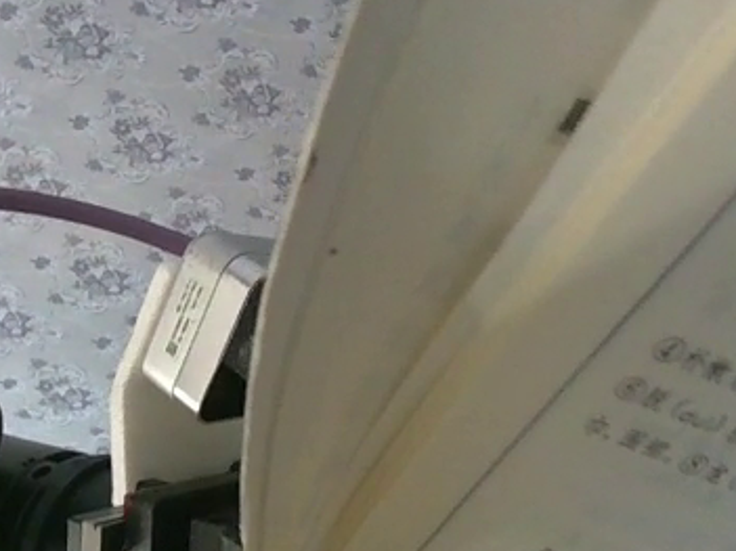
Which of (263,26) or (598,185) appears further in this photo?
(263,26)

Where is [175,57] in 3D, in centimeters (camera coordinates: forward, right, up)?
(57.9, -13.7, 15.4)

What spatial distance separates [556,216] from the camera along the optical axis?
0.300 feet

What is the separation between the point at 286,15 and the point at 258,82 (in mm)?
50

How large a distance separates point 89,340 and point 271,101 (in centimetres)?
24.3

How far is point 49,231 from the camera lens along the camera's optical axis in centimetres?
60.4

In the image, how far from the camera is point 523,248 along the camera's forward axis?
92 mm

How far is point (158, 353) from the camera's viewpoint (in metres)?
0.207

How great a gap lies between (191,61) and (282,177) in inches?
4.37

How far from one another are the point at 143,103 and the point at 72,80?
52 mm

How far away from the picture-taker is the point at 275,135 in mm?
624

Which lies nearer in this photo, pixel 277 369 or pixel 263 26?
pixel 277 369

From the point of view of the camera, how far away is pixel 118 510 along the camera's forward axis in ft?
0.645

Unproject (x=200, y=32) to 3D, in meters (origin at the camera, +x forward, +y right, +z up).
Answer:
(0.577, -0.118, 0.170)

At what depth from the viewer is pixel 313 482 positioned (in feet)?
0.290

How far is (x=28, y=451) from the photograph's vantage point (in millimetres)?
260
